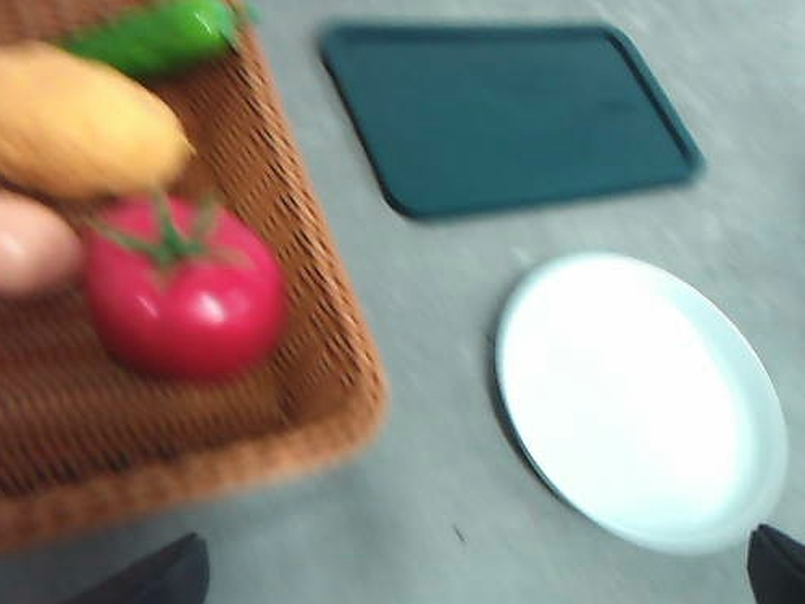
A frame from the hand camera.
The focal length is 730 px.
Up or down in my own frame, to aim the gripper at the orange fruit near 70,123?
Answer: up
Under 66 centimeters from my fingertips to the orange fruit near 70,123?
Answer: yes
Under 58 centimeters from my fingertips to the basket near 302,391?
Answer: yes
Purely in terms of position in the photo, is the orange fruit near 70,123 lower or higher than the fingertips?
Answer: higher
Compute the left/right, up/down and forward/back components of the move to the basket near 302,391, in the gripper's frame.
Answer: left by 8.8 centimeters, then down by 6.1 centimeters, then forward by 22.5 centimeters
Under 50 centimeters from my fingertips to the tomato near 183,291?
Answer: yes
